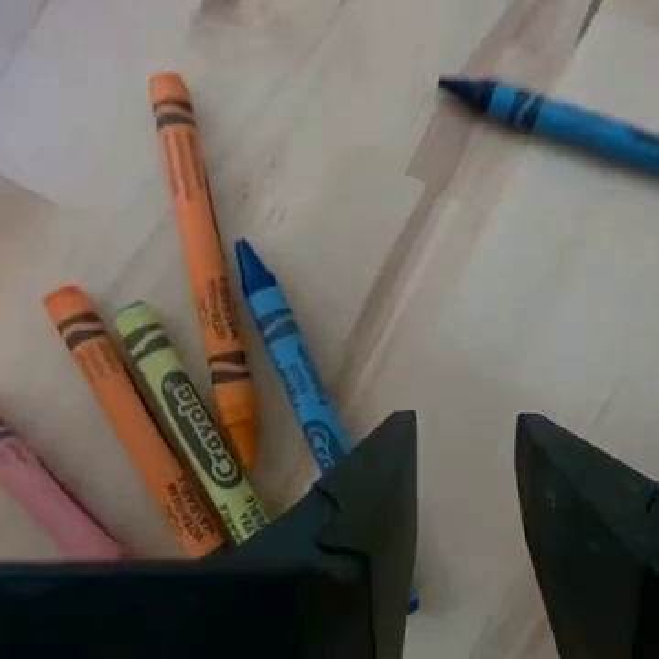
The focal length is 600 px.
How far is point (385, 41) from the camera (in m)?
0.14
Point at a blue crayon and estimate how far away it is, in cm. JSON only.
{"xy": [323, 427], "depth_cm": 13.0}
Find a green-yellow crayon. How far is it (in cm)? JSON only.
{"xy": [196, 438], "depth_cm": 12.9}
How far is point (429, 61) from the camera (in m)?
0.14
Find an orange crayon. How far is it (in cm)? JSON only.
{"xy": [167, 88], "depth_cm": 13.6}
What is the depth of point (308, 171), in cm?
14.2
